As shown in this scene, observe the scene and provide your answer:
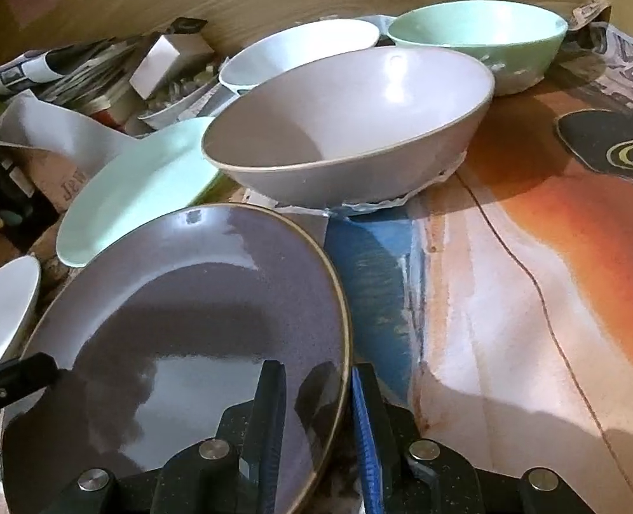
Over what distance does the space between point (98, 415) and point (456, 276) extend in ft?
0.563

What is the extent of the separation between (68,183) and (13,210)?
3.20 inches

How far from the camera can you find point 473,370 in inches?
4.78

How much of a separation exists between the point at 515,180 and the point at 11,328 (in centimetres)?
37.9

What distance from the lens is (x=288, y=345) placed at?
140 mm

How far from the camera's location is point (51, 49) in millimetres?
304

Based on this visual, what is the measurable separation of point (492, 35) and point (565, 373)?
0.982ft

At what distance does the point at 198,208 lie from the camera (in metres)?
0.198

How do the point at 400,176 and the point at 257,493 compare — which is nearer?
the point at 257,493

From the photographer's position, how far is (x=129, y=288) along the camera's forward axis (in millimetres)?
205

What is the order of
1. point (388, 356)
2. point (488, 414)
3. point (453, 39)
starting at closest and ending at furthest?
point (488, 414), point (388, 356), point (453, 39)

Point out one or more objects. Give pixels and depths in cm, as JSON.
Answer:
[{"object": "grey bowl", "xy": [355, 126], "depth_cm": 25.3}, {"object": "mint bowl", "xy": [476, 31], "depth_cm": 28.6}]

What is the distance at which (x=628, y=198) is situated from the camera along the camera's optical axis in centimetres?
14.0

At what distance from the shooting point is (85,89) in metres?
0.338

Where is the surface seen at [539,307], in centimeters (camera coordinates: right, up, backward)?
(8.2, -1.8, -12.7)

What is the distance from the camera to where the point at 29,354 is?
17.8 cm

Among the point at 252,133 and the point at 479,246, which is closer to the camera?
the point at 479,246

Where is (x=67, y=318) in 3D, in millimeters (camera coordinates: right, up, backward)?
(-146, -34, -195)
